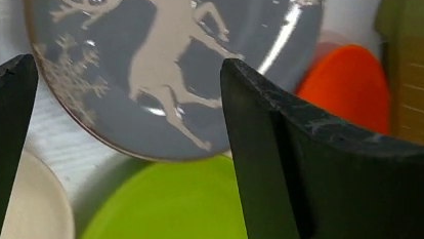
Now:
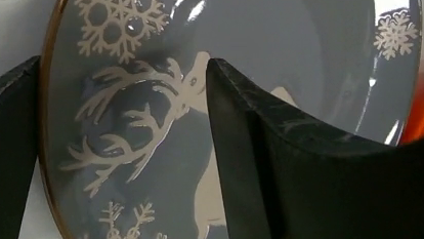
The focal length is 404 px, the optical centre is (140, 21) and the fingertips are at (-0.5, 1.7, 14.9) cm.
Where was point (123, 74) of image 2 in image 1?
out of view
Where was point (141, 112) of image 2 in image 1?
out of view
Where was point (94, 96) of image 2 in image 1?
out of view
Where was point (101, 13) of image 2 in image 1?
out of view
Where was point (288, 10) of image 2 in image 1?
out of view
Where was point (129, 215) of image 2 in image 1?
[78, 51]
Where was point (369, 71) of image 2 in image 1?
[282, 11]
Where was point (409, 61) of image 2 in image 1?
[315, 10]
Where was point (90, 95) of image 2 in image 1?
out of view
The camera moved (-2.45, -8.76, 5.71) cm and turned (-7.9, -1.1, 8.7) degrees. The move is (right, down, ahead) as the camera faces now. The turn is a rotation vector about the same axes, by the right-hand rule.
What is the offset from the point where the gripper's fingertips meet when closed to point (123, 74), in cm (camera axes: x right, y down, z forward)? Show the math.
In image 1: out of view, so can't triangulate
Depth by eye ≈ 15.4 cm
Right of the camera = (x − centre x) × depth / focal length = (123 − 140) × 15.4 / 404 = -0.6 cm
Down from the camera = (y − centre y) × depth / focal length = (74 − 21) × 15.4 / 404 = 2.0 cm
Offset = (right, down, depth) − fingertips = (-0.6, 2.0, 15.4) − (-0.5, 1.7, 14.9) = (-0.1, 0.3, 0.5) cm
Between the fingers? yes
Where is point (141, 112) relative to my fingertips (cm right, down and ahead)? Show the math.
In image 1: out of view, so can't triangulate
Depth by eye ≈ 16.2 cm
Right of the camera = (x − centre x) × depth / focal length = (141 − 140) × 16.2 / 404 = 0.0 cm
Down from the camera = (y − centre y) × depth / focal length = (112 − 21) × 16.2 / 404 = 3.6 cm
Offset = (right, down, depth) − fingertips = (0.0, 3.6, 16.2) − (-0.5, 1.7, 14.9) = (0.5, 1.9, 1.3) cm
Between the fingers? no
